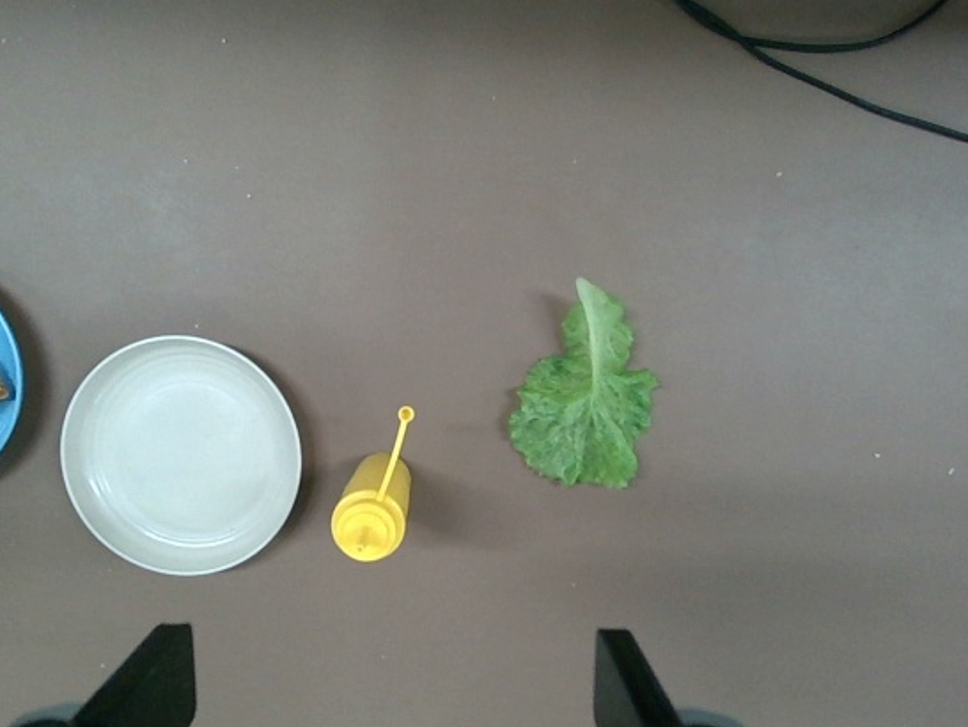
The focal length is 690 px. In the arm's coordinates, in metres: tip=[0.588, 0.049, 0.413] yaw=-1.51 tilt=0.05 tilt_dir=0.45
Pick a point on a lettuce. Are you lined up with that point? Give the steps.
Lettuce: pixel (585, 403)
Where the gripper would land: (437, 430)
Offset right in the image ≈ 0.120 m
Offset up in the image ≈ 0.022 m
Image right, in the arm's axes = (cos(yaw), sin(yaw)) = (cos(-1.51), sin(-1.51)) = (0.061, -0.998)
Image up, in the arm's axes = (-sin(yaw), cos(yaw)) = (0.998, 0.061)
Move = offset right × image right + offset up × image up = 0.120 × (0.061, -0.998) + 0.022 × (0.998, 0.061) = (0.029, -0.118) m
Target = tip + move = (0.588, 0.049) + (0.029, -0.118) = (0.617, -0.069) m
Length of the move = √(0.029² + (-0.118)²) = 0.122 m
Lined up (within 0.02 m)? 0.122 ≥ 0.02, so no
